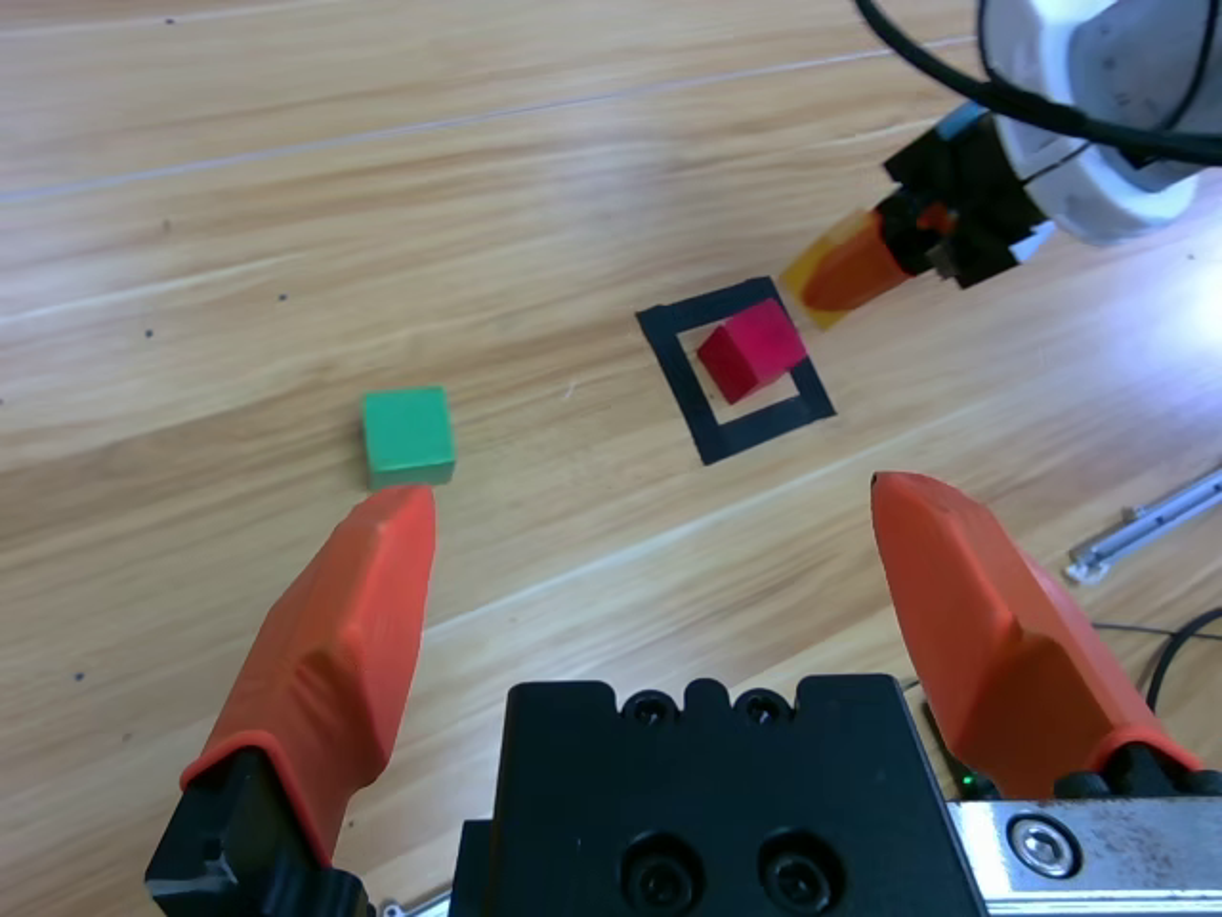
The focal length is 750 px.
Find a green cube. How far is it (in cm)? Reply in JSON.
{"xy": [409, 440], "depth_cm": 35.8}
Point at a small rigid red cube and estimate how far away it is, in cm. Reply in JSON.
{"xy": [757, 344], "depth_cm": 42.6}
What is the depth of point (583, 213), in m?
0.47
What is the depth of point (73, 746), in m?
0.32
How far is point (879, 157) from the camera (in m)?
0.55
